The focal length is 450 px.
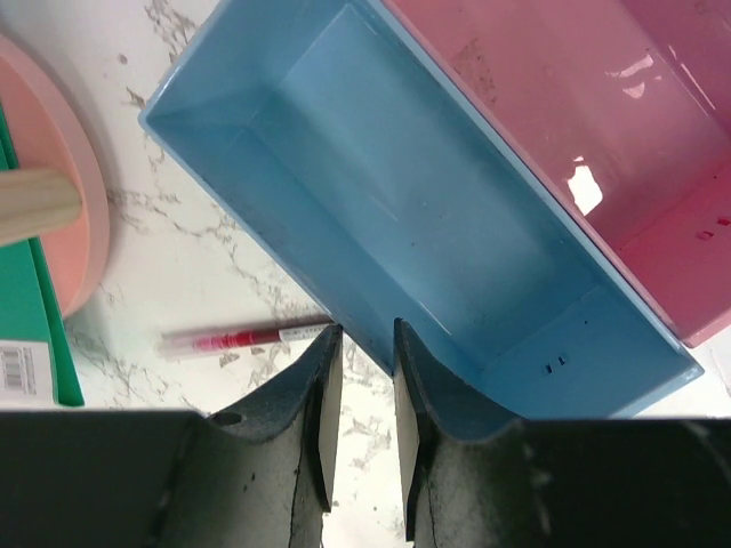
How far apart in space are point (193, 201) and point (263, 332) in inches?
3.26

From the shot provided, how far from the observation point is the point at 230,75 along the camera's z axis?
15.8 centimetres

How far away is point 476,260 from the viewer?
0.217m

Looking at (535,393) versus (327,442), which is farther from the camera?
(535,393)

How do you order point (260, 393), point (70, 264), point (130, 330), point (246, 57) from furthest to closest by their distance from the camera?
1. point (130, 330)
2. point (70, 264)
3. point (246, 57)
4. point (260, 393)

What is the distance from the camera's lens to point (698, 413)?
0.781 ft

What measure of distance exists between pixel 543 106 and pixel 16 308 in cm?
28.3

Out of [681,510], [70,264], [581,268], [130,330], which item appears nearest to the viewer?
[681,510]

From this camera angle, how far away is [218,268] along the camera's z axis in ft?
0.830

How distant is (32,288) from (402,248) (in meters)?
0.196

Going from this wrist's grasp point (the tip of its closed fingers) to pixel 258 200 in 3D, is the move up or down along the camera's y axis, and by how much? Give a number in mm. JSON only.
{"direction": "up", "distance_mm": 47}

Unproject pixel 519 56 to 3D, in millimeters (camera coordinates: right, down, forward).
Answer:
(61, -91, 184)

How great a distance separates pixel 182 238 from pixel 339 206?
96 mm

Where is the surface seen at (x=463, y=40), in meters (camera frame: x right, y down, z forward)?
(0.038, -0.099, 0.187)

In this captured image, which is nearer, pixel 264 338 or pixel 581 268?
pixel 581 268

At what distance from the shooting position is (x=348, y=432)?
0.279 m

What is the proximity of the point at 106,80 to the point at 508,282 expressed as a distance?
0.739 feet

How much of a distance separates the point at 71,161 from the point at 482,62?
0.640 feet

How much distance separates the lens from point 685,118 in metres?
0.178

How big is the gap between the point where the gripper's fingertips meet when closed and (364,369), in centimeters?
11.7

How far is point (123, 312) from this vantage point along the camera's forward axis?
27.5cm

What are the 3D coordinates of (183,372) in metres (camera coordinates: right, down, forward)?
(-0.120, 0.062, 0.284)

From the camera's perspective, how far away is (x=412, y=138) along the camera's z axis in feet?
0.662

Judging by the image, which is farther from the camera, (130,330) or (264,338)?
(130,330)

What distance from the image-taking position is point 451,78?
12.0cm

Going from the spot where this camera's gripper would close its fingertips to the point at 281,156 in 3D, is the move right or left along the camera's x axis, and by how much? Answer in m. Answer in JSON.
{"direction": "left", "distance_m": 0.042}

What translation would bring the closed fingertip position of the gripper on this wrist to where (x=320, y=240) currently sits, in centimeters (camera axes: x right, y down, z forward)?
(-2.1, -3.4, 4.3)
